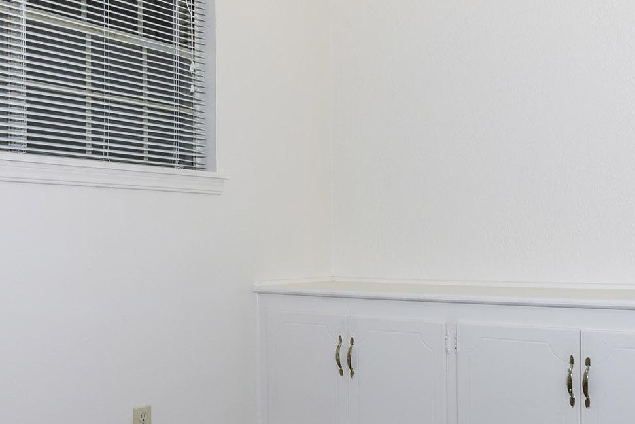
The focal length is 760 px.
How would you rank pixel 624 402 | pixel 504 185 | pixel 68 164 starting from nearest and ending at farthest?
pixel 624 402
pixel 68 164
pixel 504 185

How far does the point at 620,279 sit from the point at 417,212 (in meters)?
0.91

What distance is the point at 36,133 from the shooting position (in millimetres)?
2487

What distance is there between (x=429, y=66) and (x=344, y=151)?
0.55m

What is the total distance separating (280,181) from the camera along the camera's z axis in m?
3.26

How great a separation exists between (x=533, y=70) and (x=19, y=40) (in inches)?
70.5

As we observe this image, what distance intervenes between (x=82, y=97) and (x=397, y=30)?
1379 millimetres

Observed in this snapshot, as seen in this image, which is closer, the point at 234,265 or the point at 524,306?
the point at 524,306

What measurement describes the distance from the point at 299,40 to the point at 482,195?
108 centimetres

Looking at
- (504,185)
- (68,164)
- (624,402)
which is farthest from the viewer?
(504,185)

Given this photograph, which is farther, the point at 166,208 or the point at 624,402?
the point at 166,208

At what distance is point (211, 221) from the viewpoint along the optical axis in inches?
116

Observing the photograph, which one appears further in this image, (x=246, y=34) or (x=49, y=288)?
(x=246, y=34)

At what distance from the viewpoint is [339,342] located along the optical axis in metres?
2.80

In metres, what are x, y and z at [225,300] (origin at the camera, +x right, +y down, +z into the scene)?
(-0.35, 0.35, 2.98)

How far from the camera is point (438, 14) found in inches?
125

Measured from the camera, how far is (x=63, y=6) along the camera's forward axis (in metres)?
2.60

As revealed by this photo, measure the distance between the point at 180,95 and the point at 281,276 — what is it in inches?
33.4

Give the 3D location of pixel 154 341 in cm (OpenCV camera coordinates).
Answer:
(-57, 46, 271)

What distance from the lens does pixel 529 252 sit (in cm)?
284

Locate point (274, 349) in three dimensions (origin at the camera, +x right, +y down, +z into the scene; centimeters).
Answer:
(-17, 56, 303)

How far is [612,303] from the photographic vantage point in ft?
6.90

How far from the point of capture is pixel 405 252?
10.6 feet
